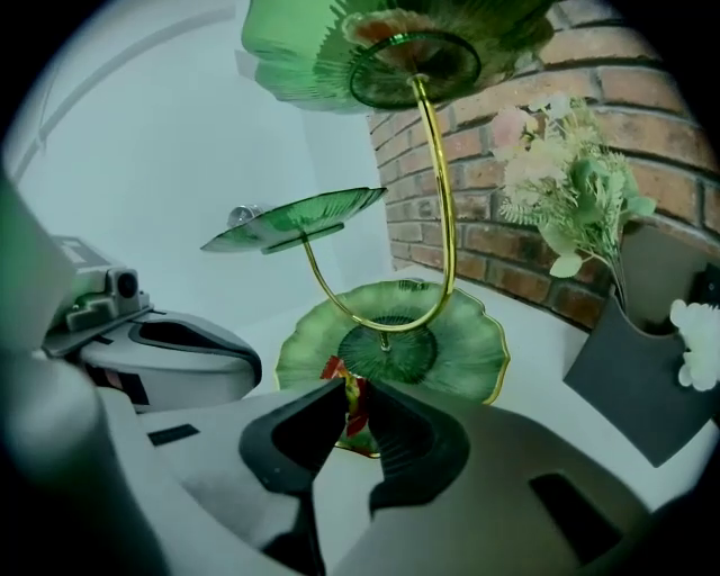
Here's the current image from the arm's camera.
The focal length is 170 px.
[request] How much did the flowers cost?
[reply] The photo doesn't show what the flowers cost, so I can't tell.
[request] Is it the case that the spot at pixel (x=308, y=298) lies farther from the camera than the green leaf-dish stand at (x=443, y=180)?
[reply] Yep
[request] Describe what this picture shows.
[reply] A gripper holds a small red and yellow wrapped item near a tiered stand of green dishes, with flowers in a dark holder to the right and another gripper to the left.
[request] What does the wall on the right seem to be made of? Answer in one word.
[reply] Brick
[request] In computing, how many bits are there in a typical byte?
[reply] Eight bits
